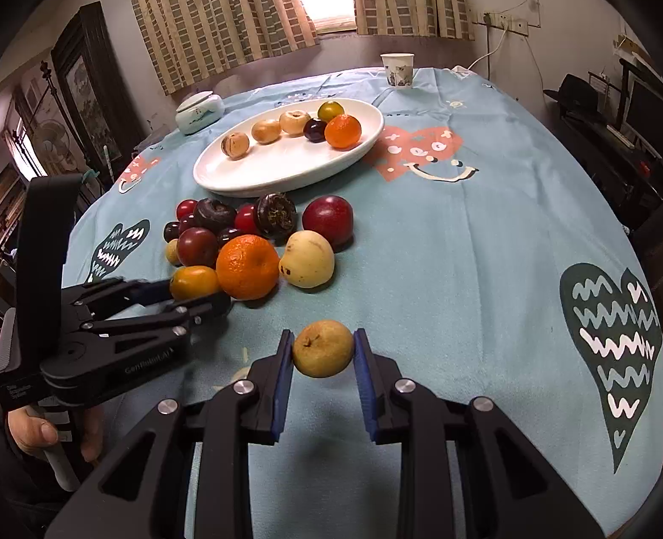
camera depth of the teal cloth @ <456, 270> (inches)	6.7
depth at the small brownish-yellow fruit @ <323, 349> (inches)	4.1
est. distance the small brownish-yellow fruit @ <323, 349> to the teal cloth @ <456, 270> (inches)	4.6
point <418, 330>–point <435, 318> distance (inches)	0.5
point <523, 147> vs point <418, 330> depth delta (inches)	3.3
